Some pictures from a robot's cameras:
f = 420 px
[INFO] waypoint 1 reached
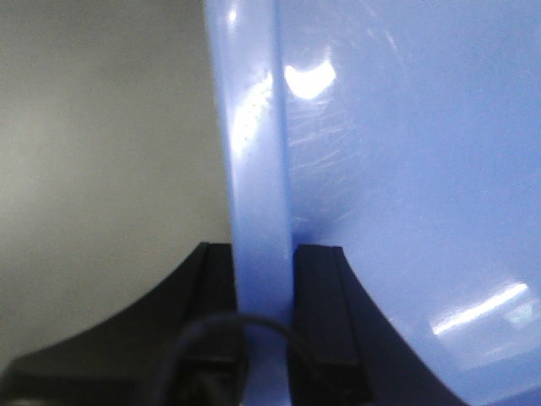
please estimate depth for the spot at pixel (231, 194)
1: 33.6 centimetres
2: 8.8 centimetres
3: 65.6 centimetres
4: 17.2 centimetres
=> 2
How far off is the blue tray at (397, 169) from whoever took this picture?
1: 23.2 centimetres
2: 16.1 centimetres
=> 2
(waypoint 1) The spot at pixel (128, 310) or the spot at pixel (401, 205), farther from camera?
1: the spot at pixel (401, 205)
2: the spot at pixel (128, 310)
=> 1
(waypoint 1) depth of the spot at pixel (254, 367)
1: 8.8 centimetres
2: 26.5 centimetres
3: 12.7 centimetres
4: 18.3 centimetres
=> 1
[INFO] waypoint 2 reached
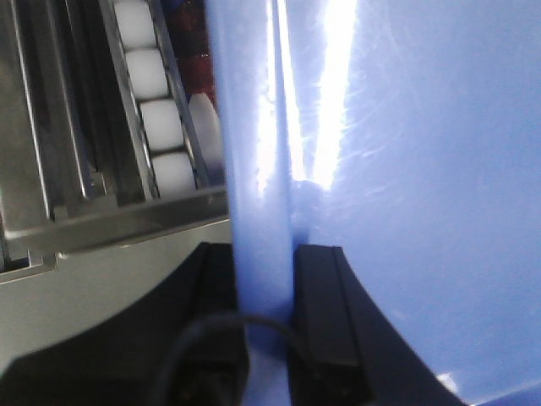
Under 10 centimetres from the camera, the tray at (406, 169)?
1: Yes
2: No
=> 2
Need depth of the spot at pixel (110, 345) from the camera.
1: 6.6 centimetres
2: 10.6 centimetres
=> 1
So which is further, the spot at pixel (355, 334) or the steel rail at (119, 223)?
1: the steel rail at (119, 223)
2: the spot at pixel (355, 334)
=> 1
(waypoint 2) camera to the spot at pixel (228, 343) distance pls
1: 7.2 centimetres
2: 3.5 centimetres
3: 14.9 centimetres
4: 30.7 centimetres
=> 1
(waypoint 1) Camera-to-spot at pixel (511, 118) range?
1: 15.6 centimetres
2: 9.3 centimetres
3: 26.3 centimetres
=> 1
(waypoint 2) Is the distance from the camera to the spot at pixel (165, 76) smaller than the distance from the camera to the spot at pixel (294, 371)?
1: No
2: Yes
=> 1
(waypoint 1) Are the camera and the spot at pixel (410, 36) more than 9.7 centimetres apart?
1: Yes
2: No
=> 1
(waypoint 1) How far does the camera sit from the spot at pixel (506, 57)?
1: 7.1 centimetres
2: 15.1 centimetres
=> 2
